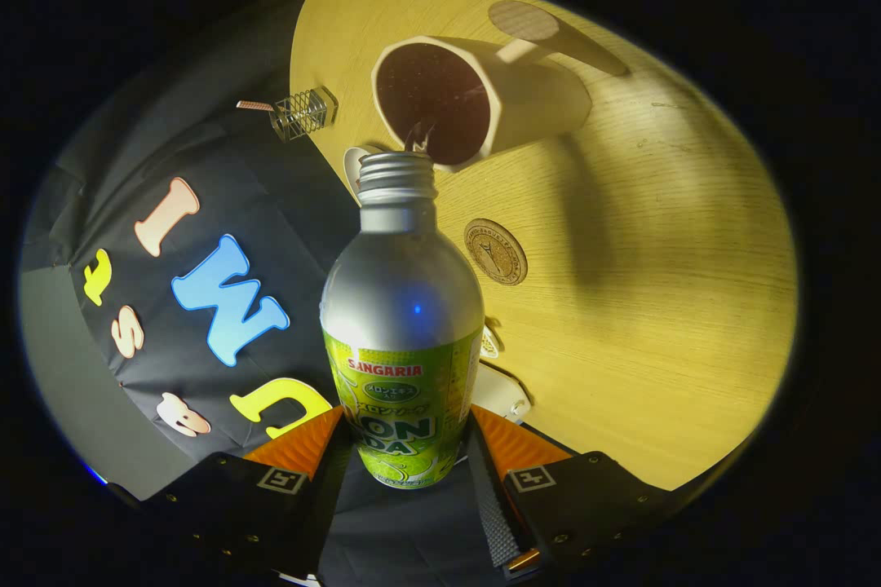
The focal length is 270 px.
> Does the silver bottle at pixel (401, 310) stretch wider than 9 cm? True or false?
false
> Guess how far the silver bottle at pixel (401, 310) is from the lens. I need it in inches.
Maybe 3.2 in.
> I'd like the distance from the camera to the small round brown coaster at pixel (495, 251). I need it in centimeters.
About 31.7 cm from the camera.
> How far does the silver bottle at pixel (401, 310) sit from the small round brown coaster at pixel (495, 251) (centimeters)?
My estimate is 27.2 cm.
